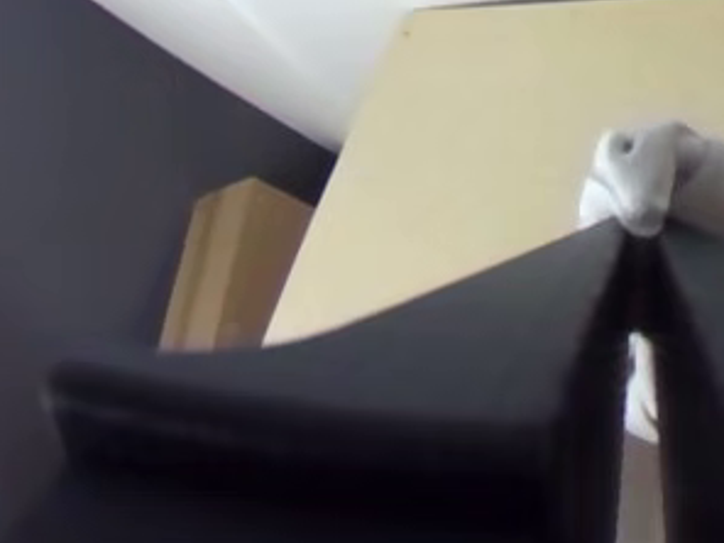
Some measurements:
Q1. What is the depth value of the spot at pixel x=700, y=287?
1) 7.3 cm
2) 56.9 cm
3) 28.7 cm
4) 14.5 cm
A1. 1) 7.3 cm

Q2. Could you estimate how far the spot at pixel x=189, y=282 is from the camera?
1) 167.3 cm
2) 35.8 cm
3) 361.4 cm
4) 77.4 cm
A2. 1) 167.3 cm

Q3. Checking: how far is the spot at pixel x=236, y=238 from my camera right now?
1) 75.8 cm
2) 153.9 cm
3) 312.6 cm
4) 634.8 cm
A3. 2) 153.9 cm

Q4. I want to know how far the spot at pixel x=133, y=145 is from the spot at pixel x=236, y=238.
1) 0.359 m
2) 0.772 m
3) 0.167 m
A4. 1) 0.359 m

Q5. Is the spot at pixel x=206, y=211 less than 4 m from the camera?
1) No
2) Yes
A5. 2) Yes

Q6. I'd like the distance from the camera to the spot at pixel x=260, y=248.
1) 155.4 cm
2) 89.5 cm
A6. 1) 155.4 cm

